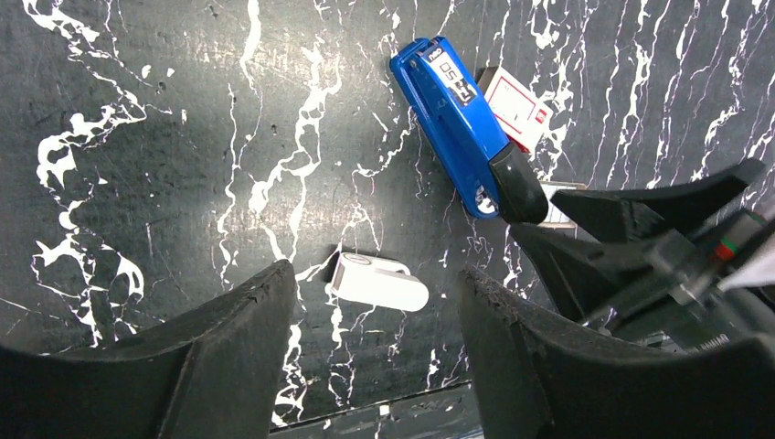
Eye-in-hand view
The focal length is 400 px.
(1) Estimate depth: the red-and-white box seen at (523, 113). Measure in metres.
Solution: approximately 0.306 metres
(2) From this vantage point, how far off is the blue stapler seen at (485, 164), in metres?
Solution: approximately 0.266 metres
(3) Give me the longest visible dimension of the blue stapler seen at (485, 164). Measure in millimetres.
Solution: approximately 140 millimetres
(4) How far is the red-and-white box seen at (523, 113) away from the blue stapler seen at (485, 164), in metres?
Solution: approximately 0.073 metres
